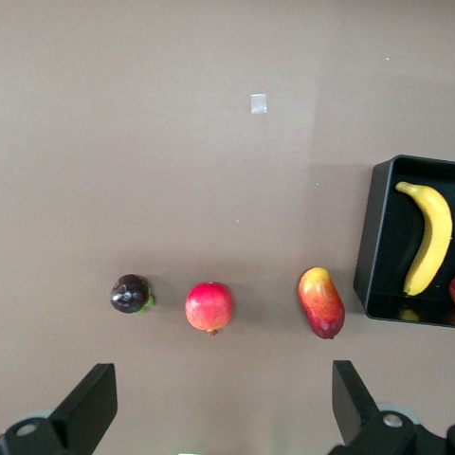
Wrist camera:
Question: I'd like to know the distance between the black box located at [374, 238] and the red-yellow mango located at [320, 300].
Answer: Around 13.0 centimeters

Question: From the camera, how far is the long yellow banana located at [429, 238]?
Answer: Around 59.0 centimeters

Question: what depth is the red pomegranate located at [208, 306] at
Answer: Around 57.5 centimeters

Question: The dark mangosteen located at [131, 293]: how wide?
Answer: Around 6.3 centimeters

